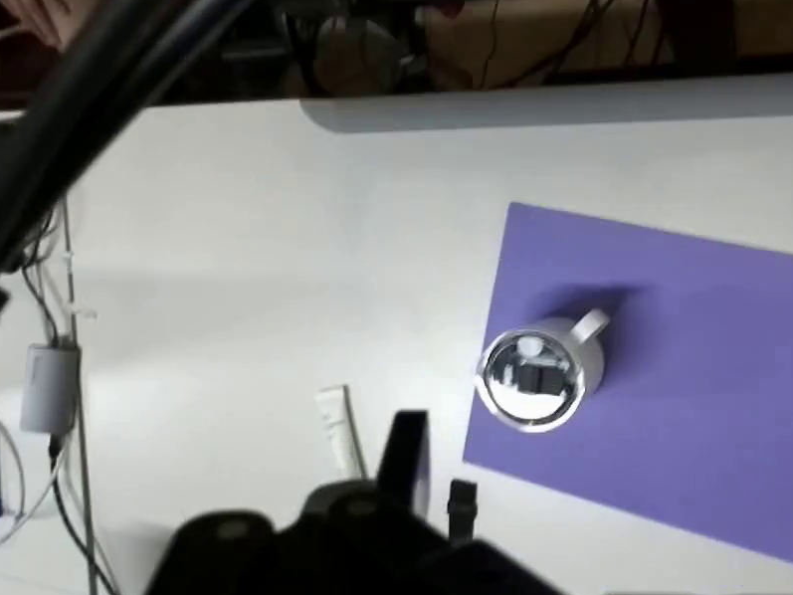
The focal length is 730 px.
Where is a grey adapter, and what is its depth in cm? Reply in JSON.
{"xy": [48, 388], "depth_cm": 84.6}
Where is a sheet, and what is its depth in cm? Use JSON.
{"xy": [728, 364], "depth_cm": 62.7}
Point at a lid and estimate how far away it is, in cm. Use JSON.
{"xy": [534, 395], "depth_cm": 58.6}
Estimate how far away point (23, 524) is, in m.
0.932
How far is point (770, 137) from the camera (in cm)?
59.1
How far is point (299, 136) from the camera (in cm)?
72.5
